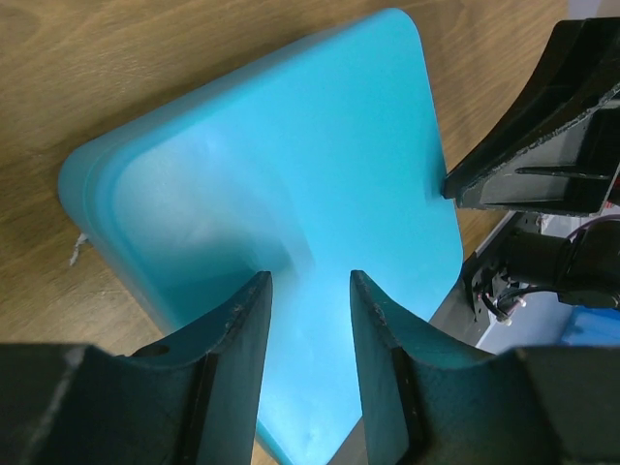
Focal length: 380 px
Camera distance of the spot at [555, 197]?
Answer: Around 0.230 m
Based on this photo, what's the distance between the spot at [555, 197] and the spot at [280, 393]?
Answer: Around 0.198 m
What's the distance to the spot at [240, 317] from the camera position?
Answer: Around 0.097 m
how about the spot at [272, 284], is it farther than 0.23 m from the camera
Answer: No
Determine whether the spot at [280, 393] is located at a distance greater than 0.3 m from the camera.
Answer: No
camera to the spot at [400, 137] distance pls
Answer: Around 0.201 m
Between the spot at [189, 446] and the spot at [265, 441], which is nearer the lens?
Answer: The spot at [189, 446]
